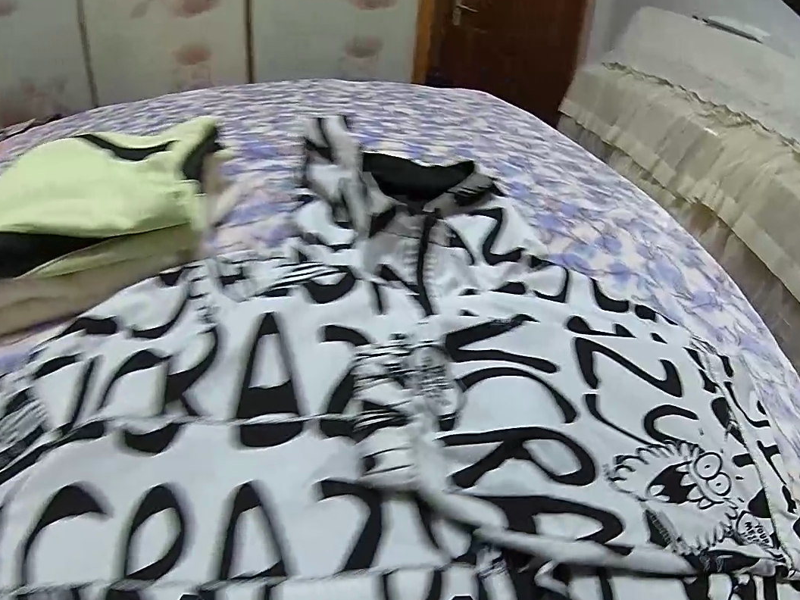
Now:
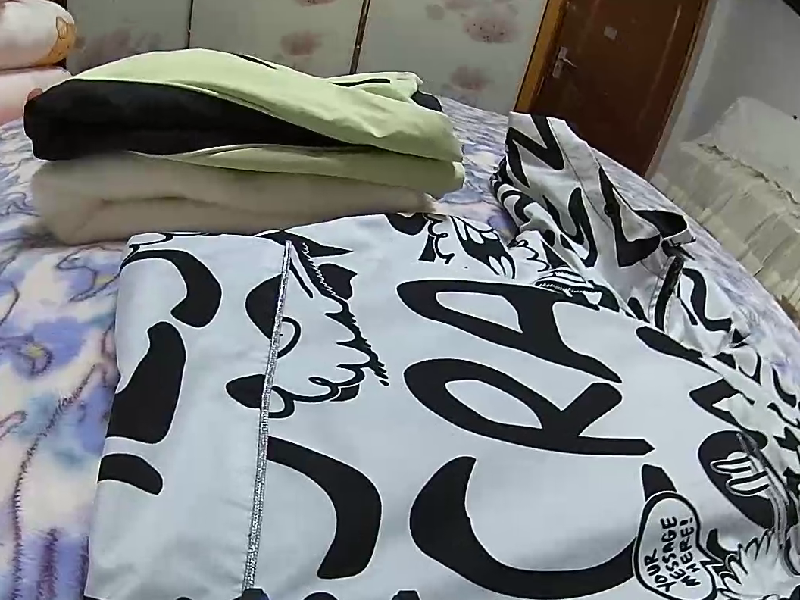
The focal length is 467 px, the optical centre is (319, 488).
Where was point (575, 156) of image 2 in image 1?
[342, 148]
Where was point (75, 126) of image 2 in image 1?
out of view
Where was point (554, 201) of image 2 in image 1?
[330, 195]
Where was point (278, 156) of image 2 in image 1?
[77, 260]
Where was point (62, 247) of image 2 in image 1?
out of view
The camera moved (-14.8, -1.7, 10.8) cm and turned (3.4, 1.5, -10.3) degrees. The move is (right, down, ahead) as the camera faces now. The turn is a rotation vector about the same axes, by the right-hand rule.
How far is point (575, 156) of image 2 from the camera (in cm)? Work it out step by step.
Match in image 1: (342, 148)
Lens distortion: too large to triangulate
Estimated depth ~ 27.8 cm
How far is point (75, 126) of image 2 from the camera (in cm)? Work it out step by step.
Match in image 1: out of view, so can't triangulate
Estimated depth ~ 18.1 cm
